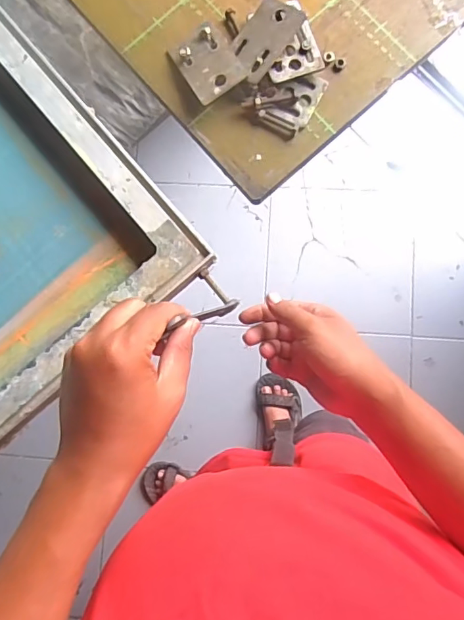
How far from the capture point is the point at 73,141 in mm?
444

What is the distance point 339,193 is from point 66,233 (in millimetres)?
1058

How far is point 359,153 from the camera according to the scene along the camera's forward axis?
138.1 centimetres

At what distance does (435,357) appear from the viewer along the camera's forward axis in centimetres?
132.3

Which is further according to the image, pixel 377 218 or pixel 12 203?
pixel 377 218

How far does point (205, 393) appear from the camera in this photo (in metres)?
1.337

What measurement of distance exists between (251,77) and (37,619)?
435 millimetres

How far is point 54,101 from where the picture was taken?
0.447 meters

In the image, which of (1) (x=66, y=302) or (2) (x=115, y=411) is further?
(1) (x=66, y=302)

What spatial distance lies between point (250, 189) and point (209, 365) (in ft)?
2.996

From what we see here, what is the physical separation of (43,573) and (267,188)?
0.344 m

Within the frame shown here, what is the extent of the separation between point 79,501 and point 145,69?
392 mm

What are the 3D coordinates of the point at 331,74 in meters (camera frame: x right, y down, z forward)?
(0.093, -0.221, 0.460)

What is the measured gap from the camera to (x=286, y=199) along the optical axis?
1378 mm

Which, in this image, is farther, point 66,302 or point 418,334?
point 418,334

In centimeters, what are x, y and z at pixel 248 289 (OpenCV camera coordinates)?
(4.8, -6.0, 142.3)

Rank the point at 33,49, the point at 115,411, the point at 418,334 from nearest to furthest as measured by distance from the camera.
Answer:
the point at 115,411, the point at 33,49, the point at 418,334

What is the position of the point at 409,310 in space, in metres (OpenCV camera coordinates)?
(0.475, 0.002, 1.329)

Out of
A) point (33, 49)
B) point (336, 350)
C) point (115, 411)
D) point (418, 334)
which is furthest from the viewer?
point (418, 334)

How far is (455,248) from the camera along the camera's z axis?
4.395ft

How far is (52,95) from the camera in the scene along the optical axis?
1.473 feet

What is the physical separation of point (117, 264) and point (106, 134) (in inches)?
4.65

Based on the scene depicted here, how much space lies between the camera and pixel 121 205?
0.438m
